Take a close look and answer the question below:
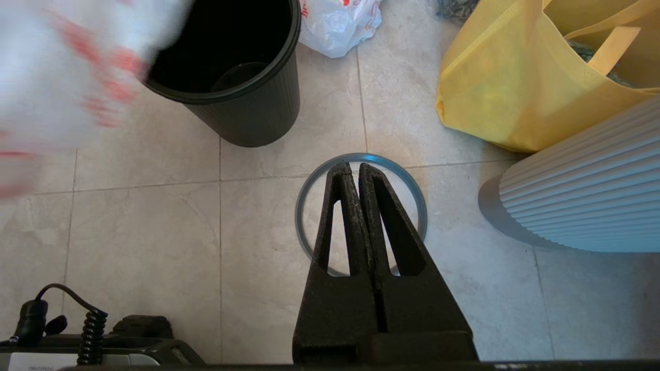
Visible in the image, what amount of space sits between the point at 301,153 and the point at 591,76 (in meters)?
0.478

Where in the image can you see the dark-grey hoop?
[300,215]

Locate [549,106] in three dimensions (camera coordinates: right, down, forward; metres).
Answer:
(0.306, -0.110, 0.453)

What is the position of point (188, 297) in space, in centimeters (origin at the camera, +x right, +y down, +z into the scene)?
(-27.0, 21.4, 63.3)

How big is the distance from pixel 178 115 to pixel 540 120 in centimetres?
67.8

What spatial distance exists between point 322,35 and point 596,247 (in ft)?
1.905

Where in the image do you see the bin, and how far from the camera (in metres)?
(247, 114), 0.509 metres

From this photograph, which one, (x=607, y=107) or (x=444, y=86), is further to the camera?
(x=444, y=86)

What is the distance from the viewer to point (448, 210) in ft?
2.147

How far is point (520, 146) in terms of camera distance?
56.6 centimetres

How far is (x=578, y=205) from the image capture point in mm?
424

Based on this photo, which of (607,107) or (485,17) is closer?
(607,107)

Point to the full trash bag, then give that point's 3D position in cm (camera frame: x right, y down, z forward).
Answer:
(337,23), at (1.6, -31.0, 63.0)

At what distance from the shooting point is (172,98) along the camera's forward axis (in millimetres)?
434

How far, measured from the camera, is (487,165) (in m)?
0.671

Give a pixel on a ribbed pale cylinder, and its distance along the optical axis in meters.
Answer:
[583, 206], 0.419 meters

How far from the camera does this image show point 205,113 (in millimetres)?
492

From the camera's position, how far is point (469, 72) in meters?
0.581

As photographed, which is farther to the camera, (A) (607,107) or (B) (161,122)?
(B) (161,122)

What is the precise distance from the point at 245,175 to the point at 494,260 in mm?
520

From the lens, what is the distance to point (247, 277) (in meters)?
0.638
